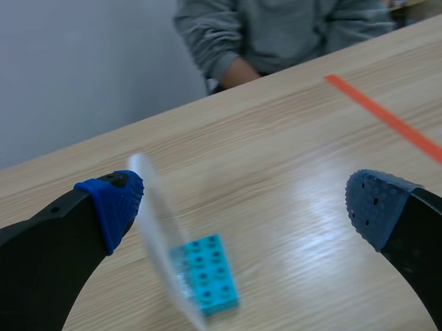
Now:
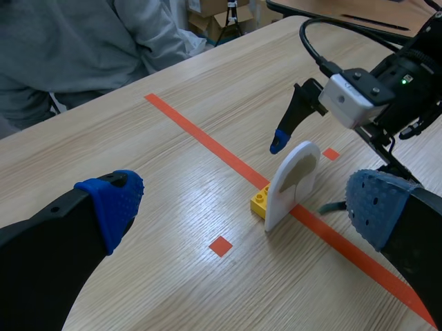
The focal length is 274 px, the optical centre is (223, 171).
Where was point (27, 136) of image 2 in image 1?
[201, 107]
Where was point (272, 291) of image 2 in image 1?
out of view
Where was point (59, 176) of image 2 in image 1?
[231, 152]
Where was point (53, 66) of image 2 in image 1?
[224, 43]
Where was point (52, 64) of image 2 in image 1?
[224, 40]
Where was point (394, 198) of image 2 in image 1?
on the gripper
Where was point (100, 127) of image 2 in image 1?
[274, 106]
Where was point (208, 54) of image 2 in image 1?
[405, 31]
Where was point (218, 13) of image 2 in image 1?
out of view
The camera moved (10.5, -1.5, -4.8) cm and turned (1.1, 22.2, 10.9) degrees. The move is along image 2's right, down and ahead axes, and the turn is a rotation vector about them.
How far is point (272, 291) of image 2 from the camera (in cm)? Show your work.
Same point in image 1: out of view, so can't triangulate
Estimated depth ≈ 27.5 cm
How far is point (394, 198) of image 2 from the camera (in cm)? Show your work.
Same point in image 1: it moves with the camera, so can't triangulate
Estimated depth ≈ 8.7 cm
